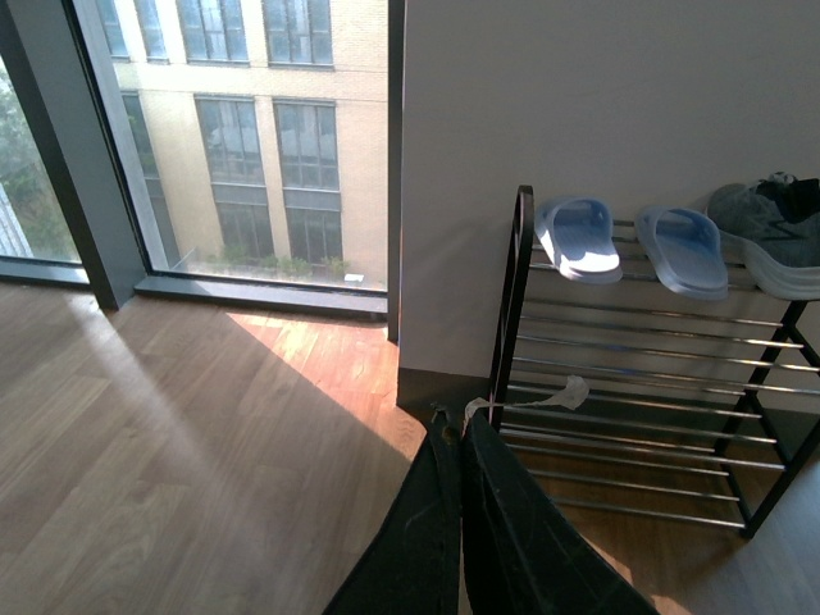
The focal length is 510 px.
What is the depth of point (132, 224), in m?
1.510
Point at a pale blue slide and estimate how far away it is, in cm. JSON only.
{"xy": [679, 240], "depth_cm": 69.1}
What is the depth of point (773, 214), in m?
0.637
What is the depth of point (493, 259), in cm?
89.7
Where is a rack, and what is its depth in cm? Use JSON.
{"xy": [741, 432], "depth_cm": 103.0}
